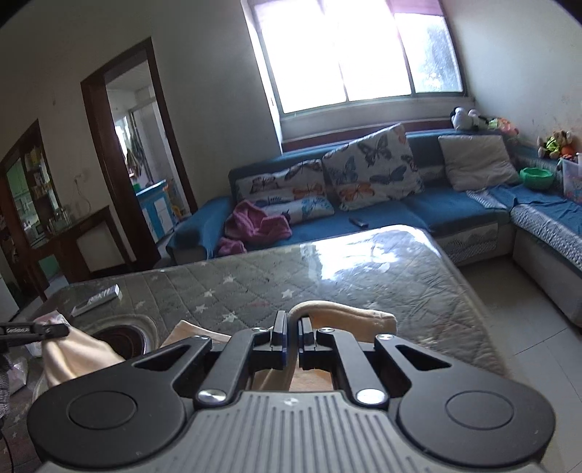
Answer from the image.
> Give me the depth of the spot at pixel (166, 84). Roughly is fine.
1.6 metres
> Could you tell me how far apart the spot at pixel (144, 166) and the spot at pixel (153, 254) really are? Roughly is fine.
1.8 metres
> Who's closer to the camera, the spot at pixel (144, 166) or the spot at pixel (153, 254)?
the spot at pixel (153, 254)
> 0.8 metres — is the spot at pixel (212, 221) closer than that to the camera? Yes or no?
no
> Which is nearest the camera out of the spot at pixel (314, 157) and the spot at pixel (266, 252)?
the spot at pixel (266, 252)
